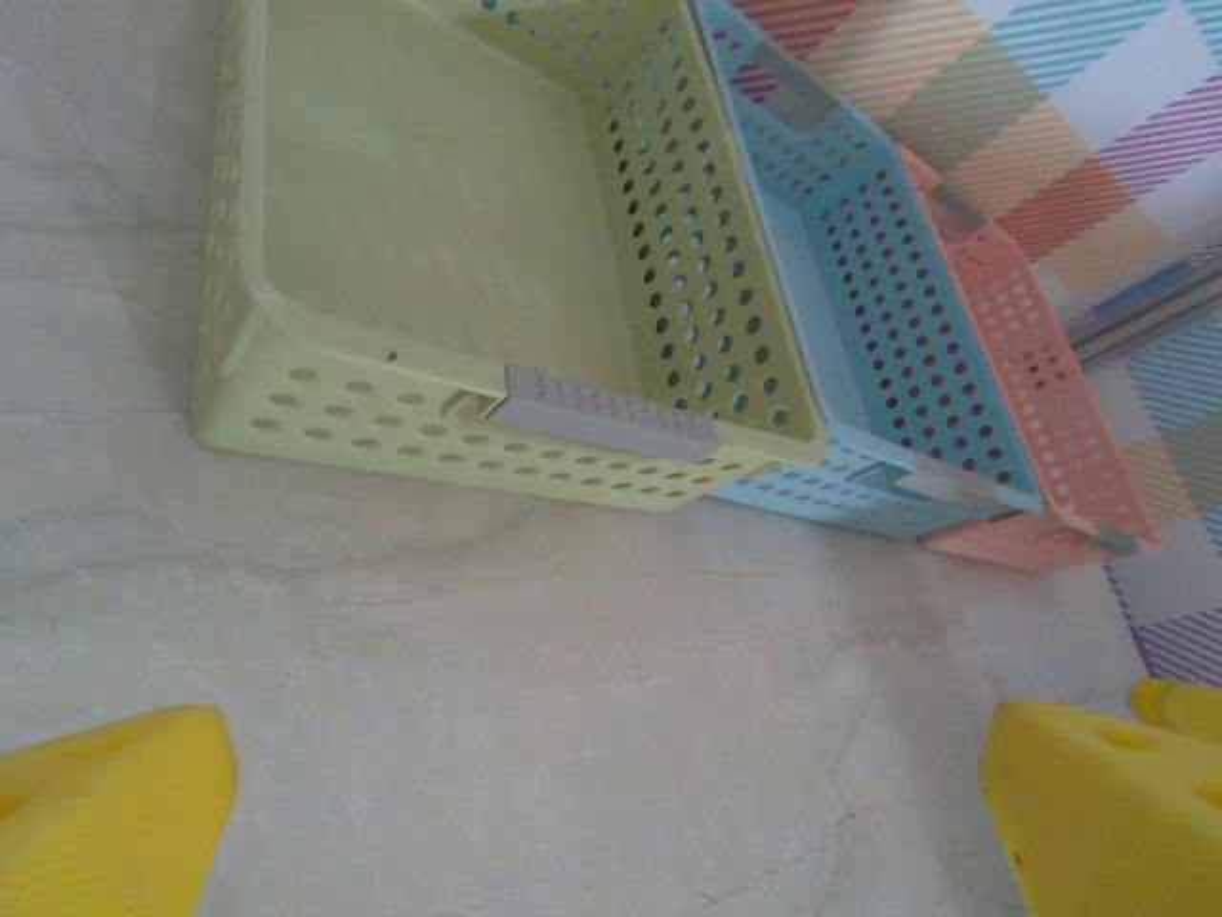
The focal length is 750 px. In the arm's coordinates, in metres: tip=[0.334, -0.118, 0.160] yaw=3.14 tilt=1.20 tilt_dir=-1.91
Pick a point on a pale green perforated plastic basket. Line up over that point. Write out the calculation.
Pale green perforated plastic basket: pixel (489, 272)
Spot straight below the gripper: (241, 868)
Gap right in the image ≈ 0.041 m
Gap up in the image ≈ 0.232 m
Image right, in the arm's axes = (cos(yaw), sin(yaw)) = (cos(3.14), sin(3.14)) = (-1.000, 0.002)
Image up, in the arm's axes = (-sin(yaw), cos(yaw)) = (-0.002, -1.000)
Move = gap right × image right + gap up × image up = 0.041 × (-1.000, 0.002) + 0.232 × (-0.002, -1.000) = (-0.041, -0.232) m
Target = tip + move = (0.334, -0.118) + (-0.041, -0.232) = (0.293, -0.350) m
Length of the move = √((-0.041)² + (-0.232)²) = 0.236 m
Lined up to begin with (within 0.02 m)? 0.236 ≥ 0.02, so no
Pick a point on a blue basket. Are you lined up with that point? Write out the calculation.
Blue basket: pixel (923, 396)
Spot straight below the gripper: (241, 868)
Gap right in the image ≈ 0.327 m
Gap up in the image ≈ 0.281 m
Image right, in the arm's axes = (cos(yaw), sin(yaw)) = (cos(3.14), sin(3.14)) = (-1.000, 0.002)
Image up, in the arm's axes = (-sin(yaw), cos(yaw)) = (-0.002, -1.000)
Move = gap right × image right + gap up × image up = 0.327 × (-1.000, 0.002) + 0.281 × (-0.002, -1.000) = (-0.328, -0.280) m
Target = tip + move = (0.334, -0.118) + (-0.328, -0.280) = (0.006, -0.398) m
Length of the move = √((-0.328)² + (-0.280)²) = 0.431 m
Lined up (within 0.02 m)? 0.431 ≥ 0.02, so no
